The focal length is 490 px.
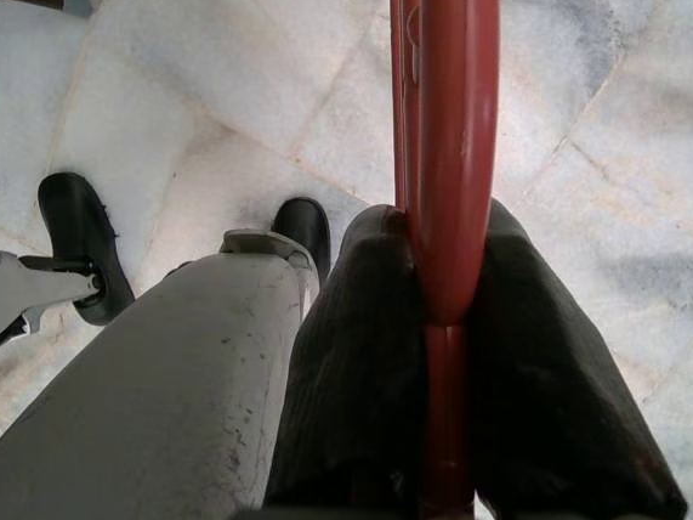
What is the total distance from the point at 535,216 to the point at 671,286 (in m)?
0.219

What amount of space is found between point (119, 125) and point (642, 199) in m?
0.677

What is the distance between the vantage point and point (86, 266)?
61.6cm

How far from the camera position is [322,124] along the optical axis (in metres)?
0.606

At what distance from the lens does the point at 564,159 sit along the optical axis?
62.4 centimetres

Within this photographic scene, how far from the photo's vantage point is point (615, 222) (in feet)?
2.105

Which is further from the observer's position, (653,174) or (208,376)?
(653,174)

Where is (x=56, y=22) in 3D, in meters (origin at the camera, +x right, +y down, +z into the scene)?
(-0.340, -0.278, 0.573)

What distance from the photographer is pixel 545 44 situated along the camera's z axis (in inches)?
23.38

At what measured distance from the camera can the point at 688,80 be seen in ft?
2.011

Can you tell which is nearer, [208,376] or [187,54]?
[208,376]

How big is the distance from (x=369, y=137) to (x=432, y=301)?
1.868 feet

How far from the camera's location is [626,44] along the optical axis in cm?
59.9

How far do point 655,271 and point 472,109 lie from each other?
2.373 feet

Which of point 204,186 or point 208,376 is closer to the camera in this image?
point 208,376

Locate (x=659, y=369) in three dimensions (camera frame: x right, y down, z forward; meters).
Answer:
(0.440, 0.154, 0.684)

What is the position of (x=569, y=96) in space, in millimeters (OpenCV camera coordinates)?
(282, -206, 608)

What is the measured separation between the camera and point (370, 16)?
22.89 inches

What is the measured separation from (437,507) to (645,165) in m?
0.700

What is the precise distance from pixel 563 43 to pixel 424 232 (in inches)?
25.57

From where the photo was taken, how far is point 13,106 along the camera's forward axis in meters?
0.594
